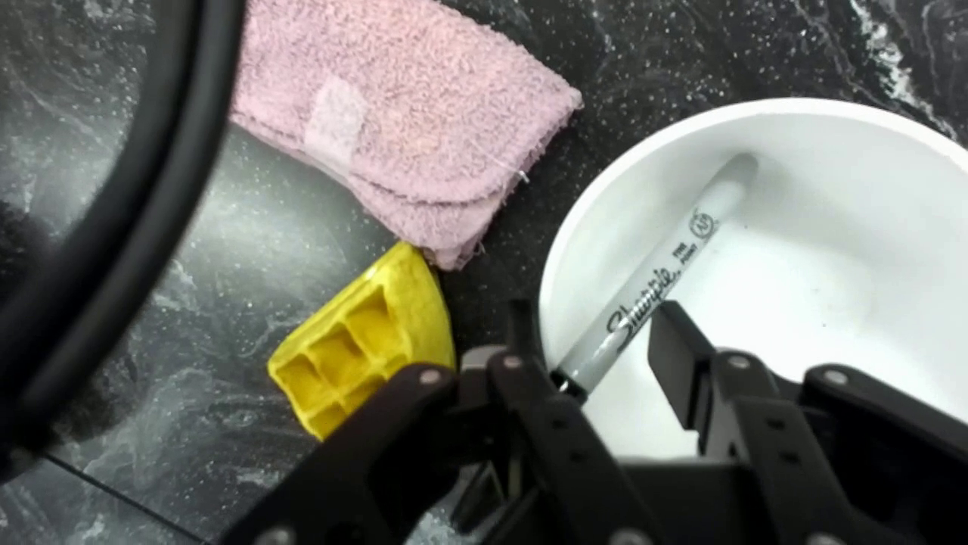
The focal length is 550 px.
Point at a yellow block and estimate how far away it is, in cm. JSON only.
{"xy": [363, 344], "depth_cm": 19.8}
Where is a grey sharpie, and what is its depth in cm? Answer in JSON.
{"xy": [645, 294], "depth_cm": 15.9}
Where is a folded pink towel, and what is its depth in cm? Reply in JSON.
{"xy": [407, 107], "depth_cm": 18.7}
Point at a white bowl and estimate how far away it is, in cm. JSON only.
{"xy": [831, 266], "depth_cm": 17.5}
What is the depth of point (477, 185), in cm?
18.1
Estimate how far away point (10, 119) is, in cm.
27.6
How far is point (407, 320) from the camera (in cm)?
19.5
